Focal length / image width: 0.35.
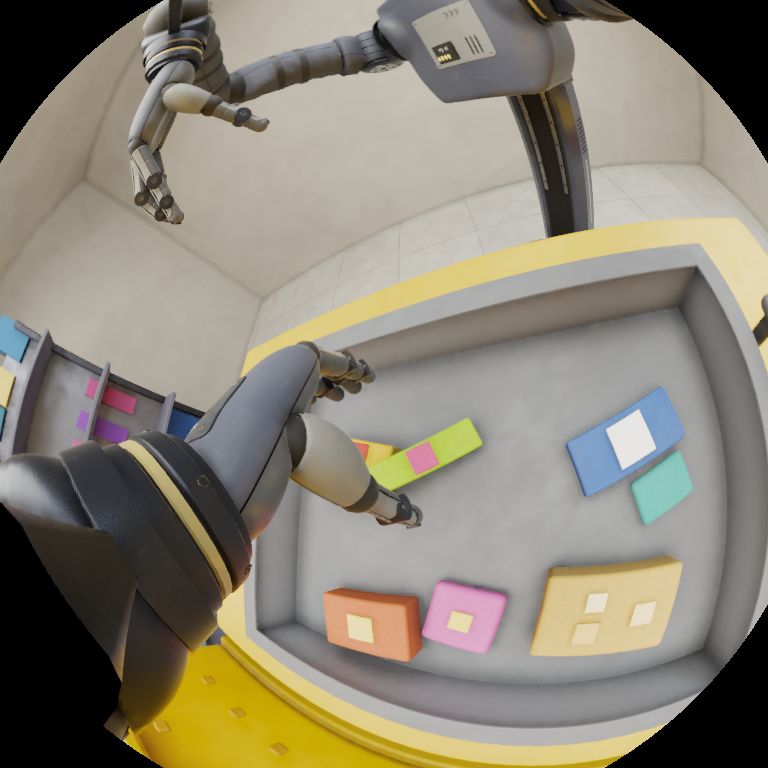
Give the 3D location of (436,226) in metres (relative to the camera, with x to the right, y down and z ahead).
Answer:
(0.360, -1.080, 1.589)

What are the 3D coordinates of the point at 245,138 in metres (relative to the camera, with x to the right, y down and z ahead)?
(-0.927, -1.642, 1.067)

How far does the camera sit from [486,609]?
0.183 m

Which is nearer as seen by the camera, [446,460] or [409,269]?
[446,460]

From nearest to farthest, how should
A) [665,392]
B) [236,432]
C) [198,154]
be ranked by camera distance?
[236,432] → [665,392] → [198,154]

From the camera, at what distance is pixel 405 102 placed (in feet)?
3.054

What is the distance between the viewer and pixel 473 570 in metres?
0.223

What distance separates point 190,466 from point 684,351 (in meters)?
0.411

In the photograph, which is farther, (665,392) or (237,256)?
(237,256)

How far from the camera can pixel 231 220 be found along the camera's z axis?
1.706 m

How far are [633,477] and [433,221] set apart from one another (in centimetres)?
192.0

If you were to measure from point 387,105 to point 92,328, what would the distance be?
2.542m

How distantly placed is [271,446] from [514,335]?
0.957 feet

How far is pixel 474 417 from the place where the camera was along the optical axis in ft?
0.956

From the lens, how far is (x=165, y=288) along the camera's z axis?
1702 millimetres

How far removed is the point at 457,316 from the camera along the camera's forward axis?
0.847ft

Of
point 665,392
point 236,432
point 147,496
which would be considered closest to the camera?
point 147,496

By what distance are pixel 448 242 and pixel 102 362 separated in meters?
2.620

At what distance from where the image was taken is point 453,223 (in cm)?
151.2

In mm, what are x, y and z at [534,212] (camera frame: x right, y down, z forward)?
(903, -1029, 1191)

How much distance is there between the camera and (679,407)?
155mm

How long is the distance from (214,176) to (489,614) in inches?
99.24
